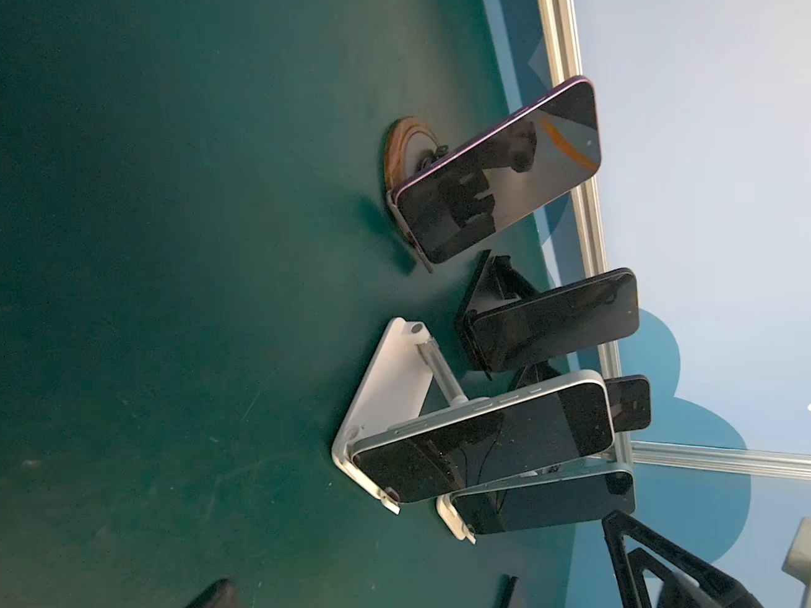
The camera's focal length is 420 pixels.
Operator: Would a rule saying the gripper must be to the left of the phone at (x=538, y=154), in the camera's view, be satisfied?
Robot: yes
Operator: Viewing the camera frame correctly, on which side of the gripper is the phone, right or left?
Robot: right
